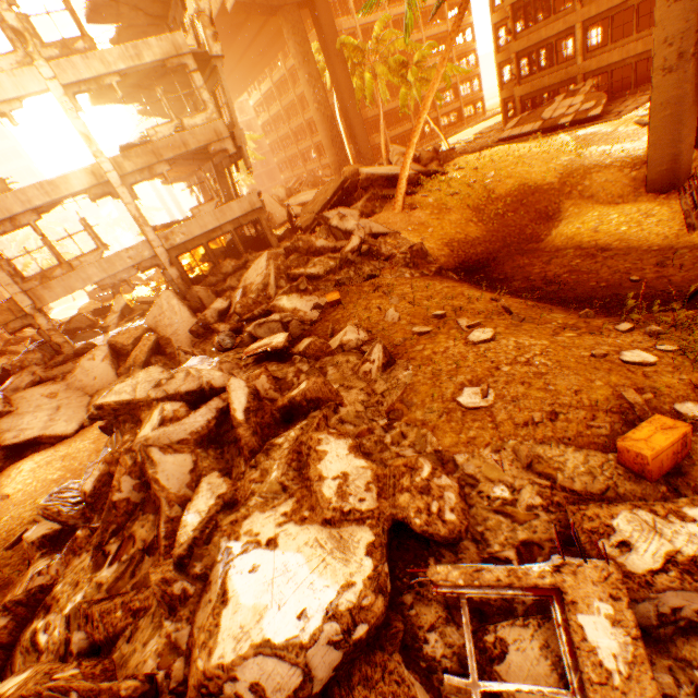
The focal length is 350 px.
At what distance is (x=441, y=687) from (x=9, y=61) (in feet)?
62.3

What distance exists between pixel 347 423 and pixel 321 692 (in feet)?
10.6

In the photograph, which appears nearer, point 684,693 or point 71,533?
point 684,693

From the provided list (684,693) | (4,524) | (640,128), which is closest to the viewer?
(684,693)

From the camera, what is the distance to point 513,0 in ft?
85.3

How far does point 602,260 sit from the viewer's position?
39.0ft

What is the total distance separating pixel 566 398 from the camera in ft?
16.7

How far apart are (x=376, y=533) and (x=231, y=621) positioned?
1.60 meters

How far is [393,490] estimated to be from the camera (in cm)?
431

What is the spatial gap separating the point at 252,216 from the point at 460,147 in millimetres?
27874

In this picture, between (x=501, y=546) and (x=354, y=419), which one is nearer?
(x=501, y=546)

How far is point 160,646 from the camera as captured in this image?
350cm

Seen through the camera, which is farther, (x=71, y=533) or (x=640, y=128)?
(x=640, y=128)

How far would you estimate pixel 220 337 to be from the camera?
10.1m

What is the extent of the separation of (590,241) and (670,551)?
543 inches

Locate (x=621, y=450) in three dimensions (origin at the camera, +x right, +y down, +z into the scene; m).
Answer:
(3.10, 1.16, 3.97)

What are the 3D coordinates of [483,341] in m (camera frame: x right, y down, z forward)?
(2.55, -0.13, 6.61)

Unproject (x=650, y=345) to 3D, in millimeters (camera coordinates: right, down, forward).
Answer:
(4931, -62, 5707)

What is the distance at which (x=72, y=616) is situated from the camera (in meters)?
4.09

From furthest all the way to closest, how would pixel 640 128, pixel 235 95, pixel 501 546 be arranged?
1. pixel 235 95
2. pixel 640 128
3. pixel 501 546

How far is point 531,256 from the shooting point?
46.2 feet

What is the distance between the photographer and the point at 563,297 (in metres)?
10.0

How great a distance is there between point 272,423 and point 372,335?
129 inches
